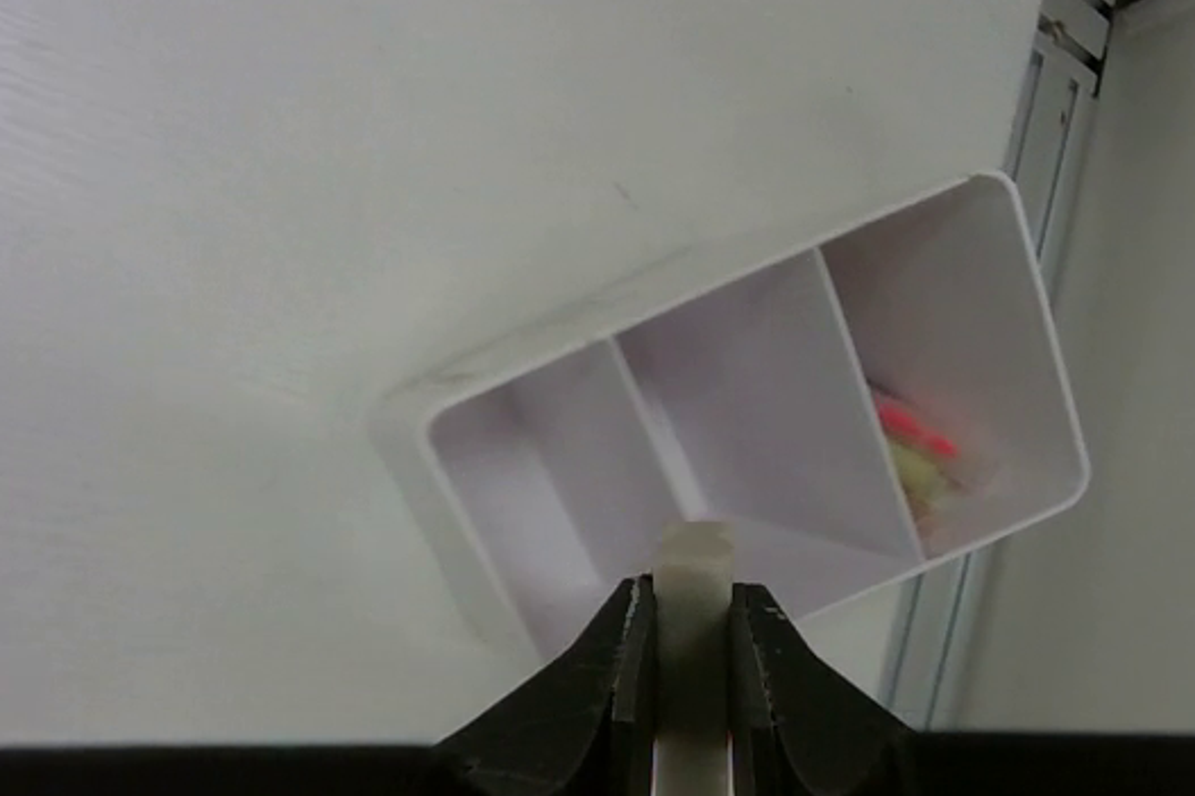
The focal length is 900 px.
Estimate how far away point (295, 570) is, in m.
0.267
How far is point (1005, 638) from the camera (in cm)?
48.9
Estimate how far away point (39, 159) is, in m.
0.225
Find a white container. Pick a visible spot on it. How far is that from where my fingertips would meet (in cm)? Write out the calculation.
Where the fingertips would meet: pixel (690, 597), depth ≈ 14.9 cm
White container: pixel (695, 391), depth ≈ 30.0 cm
Forward = object depth - fingertip depth = 30.0 - 14.9 = 15.1 cm
Right of the fingertips ≈ 0.1 cm
Down from the fingertips ≈ -4.8 cm
Straight-line distance = sqrt(forward^2 + right^2 + down^2) = sqrt(15.1^2 + 0.1^2 + (-4.8)^2) = 15.8 cm
